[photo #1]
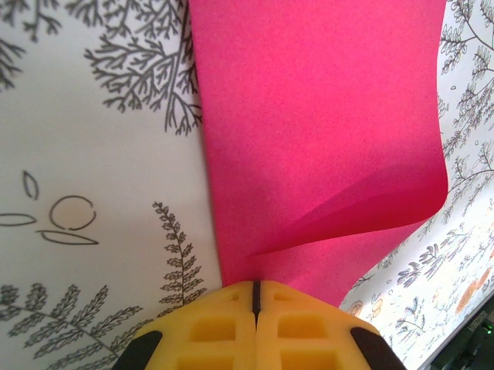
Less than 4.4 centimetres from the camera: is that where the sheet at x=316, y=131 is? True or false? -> false
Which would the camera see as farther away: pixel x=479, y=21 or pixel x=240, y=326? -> pixel x=479, y=21
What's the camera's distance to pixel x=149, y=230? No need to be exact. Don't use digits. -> seven centimetres
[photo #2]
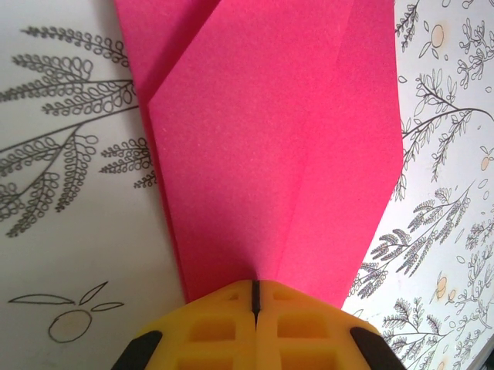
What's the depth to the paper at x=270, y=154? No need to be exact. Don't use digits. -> nine centimetres
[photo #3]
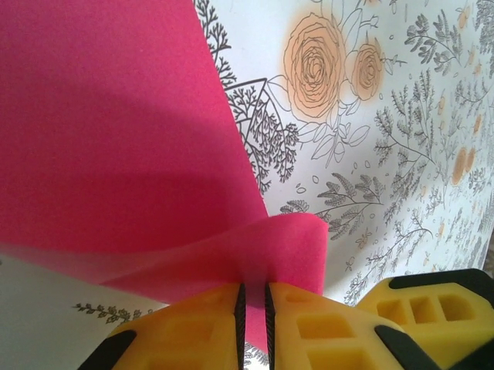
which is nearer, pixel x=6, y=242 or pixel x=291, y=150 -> pixel x=6, y=242
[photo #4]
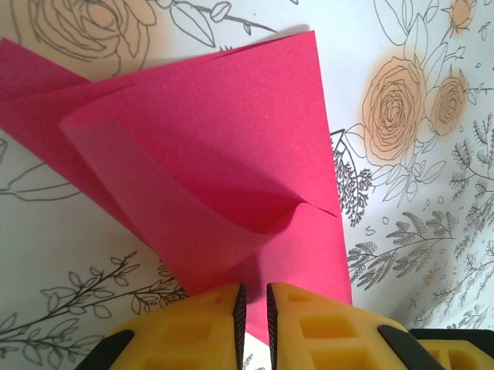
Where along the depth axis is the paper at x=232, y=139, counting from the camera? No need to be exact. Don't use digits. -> eight centimetres
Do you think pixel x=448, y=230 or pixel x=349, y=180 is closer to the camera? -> pixel x=349, y=180
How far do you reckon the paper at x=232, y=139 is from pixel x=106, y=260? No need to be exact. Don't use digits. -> four centimetres
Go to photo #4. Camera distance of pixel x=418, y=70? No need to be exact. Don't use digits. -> twelve centimetres
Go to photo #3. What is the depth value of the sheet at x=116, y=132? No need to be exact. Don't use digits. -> seven centimetres
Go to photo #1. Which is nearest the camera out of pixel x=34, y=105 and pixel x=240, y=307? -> pixel x=34, y=105
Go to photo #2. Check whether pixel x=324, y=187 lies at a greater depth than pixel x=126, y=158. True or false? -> true
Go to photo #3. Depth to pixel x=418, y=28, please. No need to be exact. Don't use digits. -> seventeen centimetres
